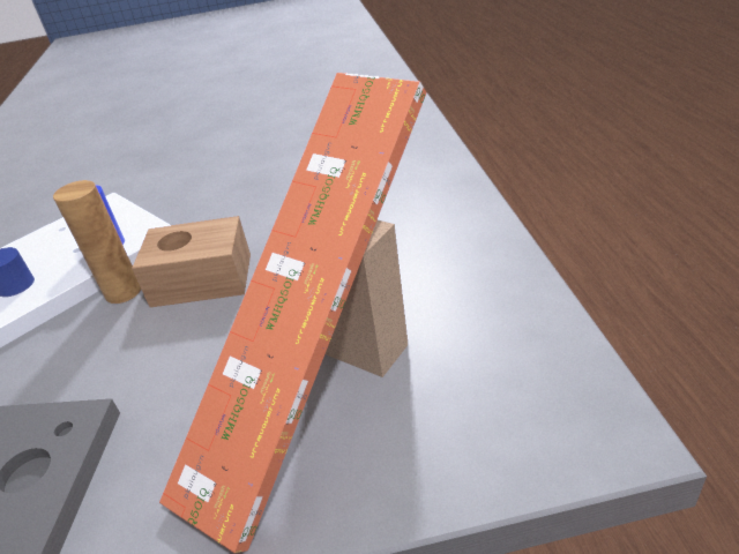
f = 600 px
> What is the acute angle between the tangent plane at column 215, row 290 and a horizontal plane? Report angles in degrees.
90
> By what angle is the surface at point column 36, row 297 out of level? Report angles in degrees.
0
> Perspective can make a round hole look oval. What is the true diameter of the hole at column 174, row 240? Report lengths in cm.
2.5
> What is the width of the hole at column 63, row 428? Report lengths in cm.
1.0
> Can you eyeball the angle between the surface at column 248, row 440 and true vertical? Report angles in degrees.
53
